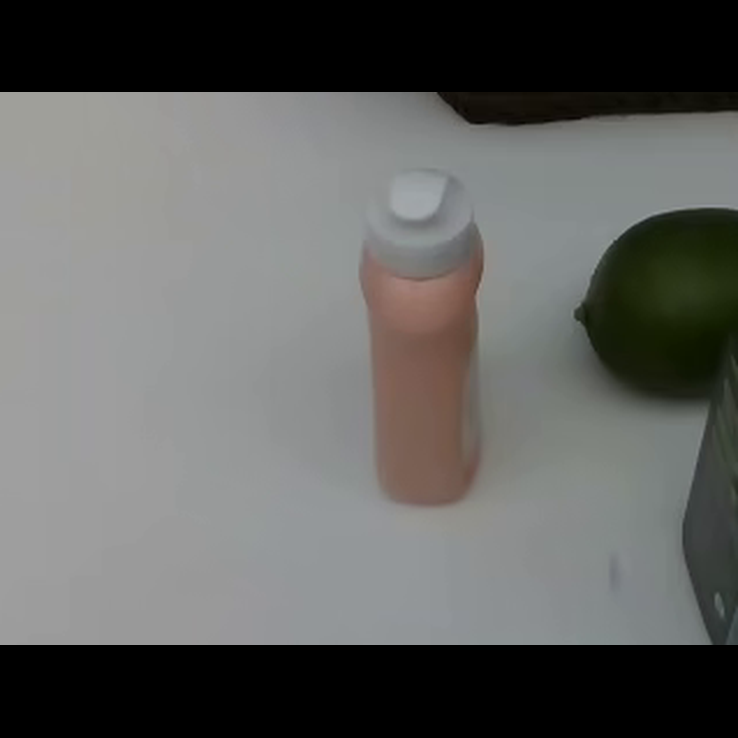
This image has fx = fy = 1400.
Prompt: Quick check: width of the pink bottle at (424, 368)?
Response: 3.0 cm

